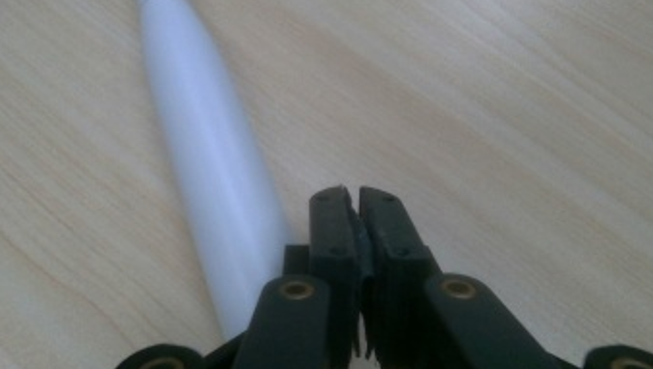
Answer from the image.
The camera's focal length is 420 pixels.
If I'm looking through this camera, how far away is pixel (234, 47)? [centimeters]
Around 15.1cm
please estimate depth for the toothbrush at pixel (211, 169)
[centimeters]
Around 9.8cm
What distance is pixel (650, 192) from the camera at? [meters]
Around 0.146m
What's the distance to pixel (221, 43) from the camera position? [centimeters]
Around 15.1cm
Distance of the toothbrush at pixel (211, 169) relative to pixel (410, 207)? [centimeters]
Around 6.7cm
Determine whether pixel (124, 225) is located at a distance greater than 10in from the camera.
Nope
